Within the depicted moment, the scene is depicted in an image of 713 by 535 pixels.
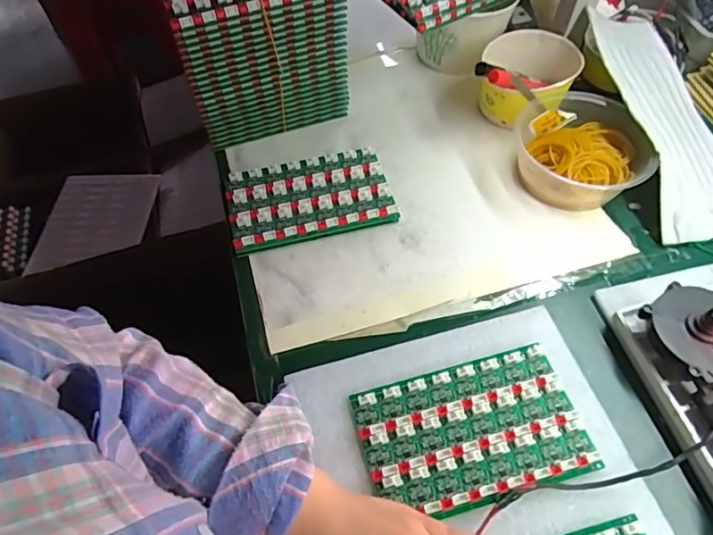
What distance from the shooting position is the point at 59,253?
3.462 ft

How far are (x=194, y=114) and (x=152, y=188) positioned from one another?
0.478 m

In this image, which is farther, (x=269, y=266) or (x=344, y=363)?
(x=269, y=266)

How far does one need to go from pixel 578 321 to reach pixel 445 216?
6.60 inches

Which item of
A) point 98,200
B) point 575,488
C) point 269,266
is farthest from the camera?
point 98,200

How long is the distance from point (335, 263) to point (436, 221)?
120 mm

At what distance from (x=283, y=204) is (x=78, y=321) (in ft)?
0.811

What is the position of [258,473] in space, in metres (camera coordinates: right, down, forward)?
(-0.066, 0.137, 0.340)

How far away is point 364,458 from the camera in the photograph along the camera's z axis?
0.404 metres

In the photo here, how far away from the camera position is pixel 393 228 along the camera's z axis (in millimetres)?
539

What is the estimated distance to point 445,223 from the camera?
545 millimetres

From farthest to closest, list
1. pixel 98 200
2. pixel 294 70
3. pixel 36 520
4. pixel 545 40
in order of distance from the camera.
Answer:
pixel 98 200, pixel 545 40, pixel 294 70, pixel 36 520

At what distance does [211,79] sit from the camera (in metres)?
0.542

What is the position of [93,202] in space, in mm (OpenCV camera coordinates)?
(-576, -143, 1090)

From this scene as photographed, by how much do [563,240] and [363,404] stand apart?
0.894 ft

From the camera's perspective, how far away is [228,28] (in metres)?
0.491

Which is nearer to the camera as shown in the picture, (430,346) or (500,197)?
(430,346)

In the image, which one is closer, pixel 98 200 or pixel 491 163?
pixel 491 163

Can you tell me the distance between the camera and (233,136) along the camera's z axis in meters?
0.602

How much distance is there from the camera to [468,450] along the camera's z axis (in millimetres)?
402

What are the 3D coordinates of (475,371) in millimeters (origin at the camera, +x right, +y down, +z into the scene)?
(101, 89, 439)

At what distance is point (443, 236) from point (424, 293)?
0.246ft

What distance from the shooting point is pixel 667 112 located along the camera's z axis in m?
0.569
